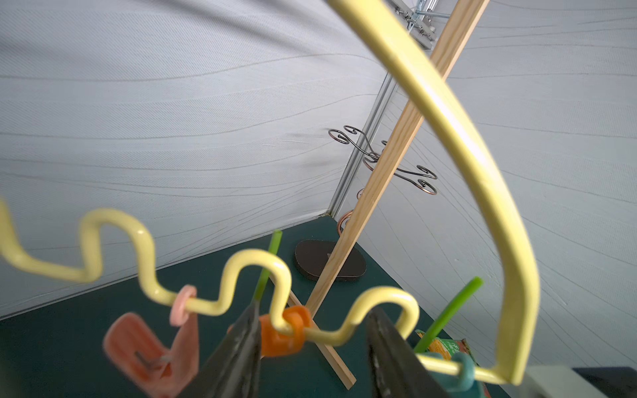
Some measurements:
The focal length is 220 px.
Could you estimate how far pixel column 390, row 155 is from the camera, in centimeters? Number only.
30.0

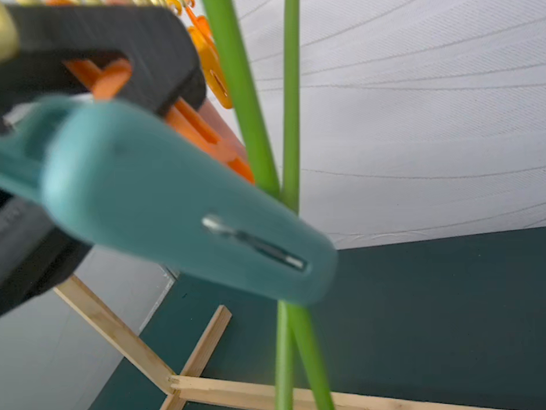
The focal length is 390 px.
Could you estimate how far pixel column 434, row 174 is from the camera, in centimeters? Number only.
51.3

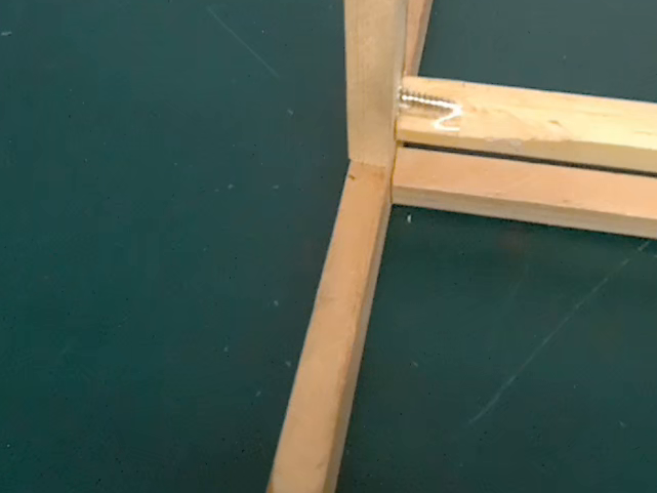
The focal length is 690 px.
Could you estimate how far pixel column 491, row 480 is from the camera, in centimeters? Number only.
16.5

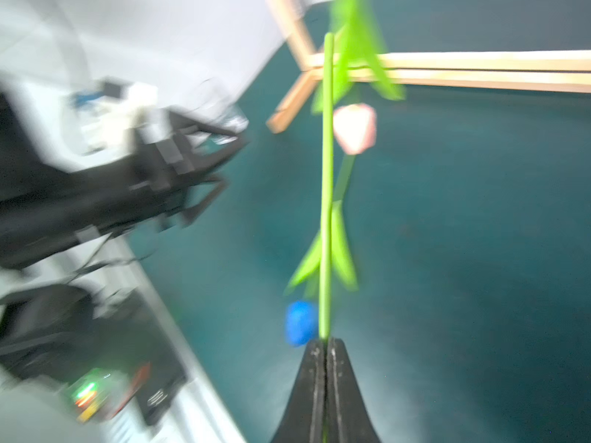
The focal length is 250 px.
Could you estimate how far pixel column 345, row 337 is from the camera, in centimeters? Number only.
25.3

